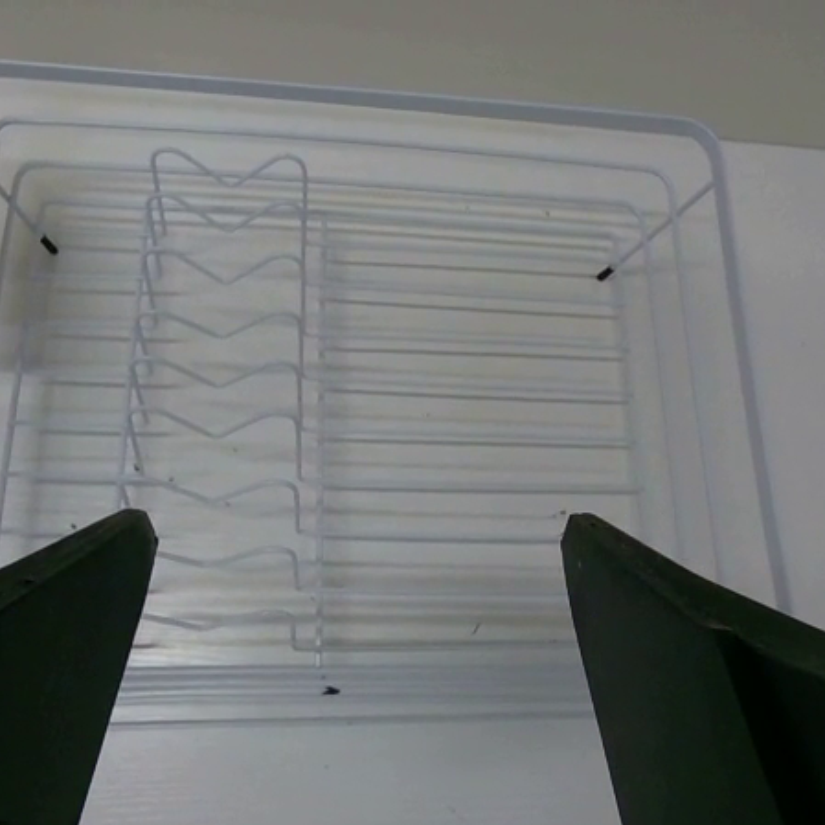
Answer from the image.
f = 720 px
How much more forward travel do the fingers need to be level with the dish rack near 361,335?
26.0cm.
